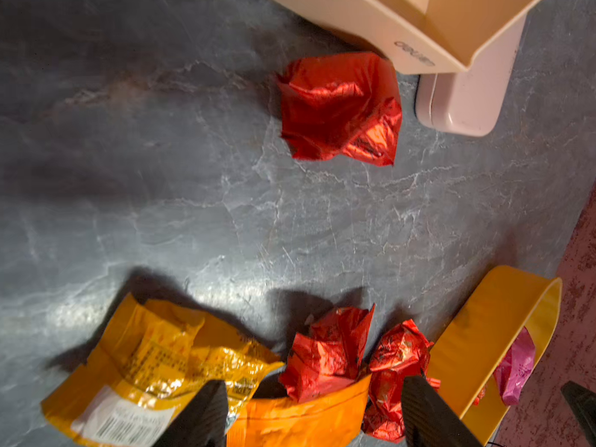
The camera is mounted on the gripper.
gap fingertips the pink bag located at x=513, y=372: 394 mm
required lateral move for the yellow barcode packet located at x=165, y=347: left
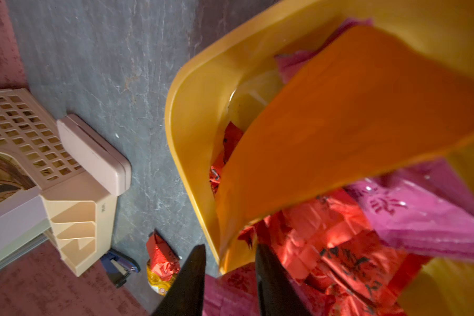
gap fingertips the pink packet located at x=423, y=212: 95 mm
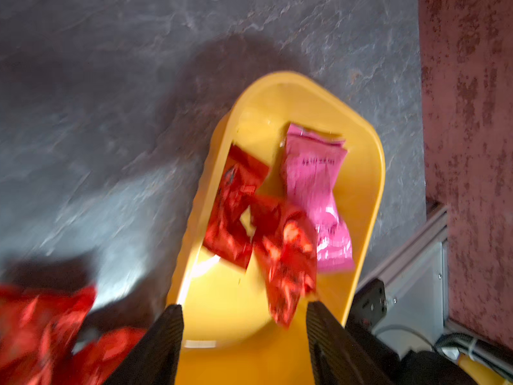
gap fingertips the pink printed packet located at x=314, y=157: 138 mm
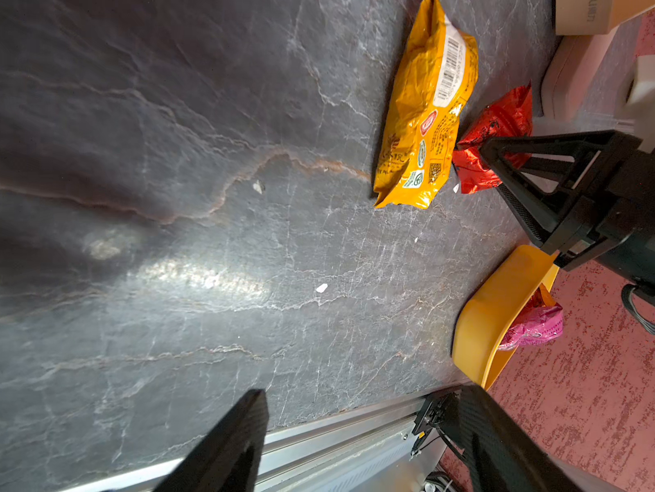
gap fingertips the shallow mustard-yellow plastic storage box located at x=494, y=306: 347 mm
